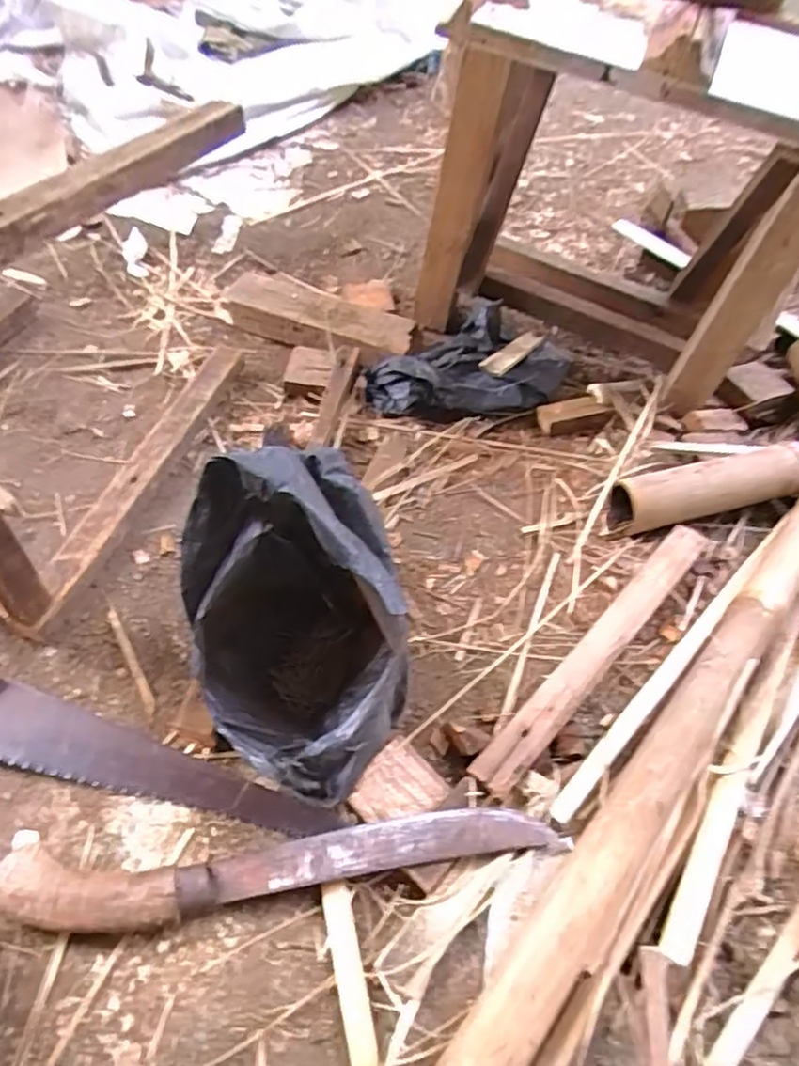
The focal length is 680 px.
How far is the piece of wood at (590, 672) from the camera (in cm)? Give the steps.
Opposite edges: (699, 534), (482, 786)
Actual size ≈ 27.4 cm
Size in the image = √((699 − 482)² + (786 − 534)²) = 333 px
Depth = focal length × actual size ÷ size in the image = 680 × 27.4 ÷ 333 = 56.0 cm
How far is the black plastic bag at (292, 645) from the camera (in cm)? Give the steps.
Opposite edges: (269, 443), (332, 805)
Actual size ≈ 25.3 cm
Size in the image = √((332 − 269)² + (805 − 443)²) = 367 px
Depth = focal length × actual size ÷ size in the image = 680 × 25.3 ÷ 367 = 46.9 cm
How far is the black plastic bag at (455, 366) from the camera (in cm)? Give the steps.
Opposite edges: (365, 372), (570, 360)
Actual size ≈ 21.6 cm
Size in the image = √((570 − 365)² + (372 − 360)²) = 205 px
Depth = focal length × actual size ÷ size in the image = 680 × 21.6 ÷ 205 = 71.6 cm
